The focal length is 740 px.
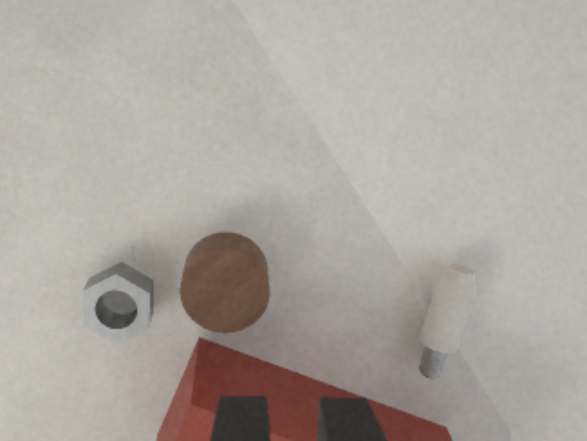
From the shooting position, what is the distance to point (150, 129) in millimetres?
275

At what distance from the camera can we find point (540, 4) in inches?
10.68

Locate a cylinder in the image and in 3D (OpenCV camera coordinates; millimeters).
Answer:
[224, 282], at (-26, 23, 274)

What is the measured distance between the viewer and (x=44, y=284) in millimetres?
291

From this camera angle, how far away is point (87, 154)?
0.906 ft

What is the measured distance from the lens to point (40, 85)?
0.267 metres

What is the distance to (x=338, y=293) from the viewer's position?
30.1cm

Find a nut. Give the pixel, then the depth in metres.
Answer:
[114,320], 0.291 metres

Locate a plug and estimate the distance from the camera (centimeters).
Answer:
(447,319), 29.1 centimeters

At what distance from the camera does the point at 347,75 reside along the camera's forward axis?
0.899ft
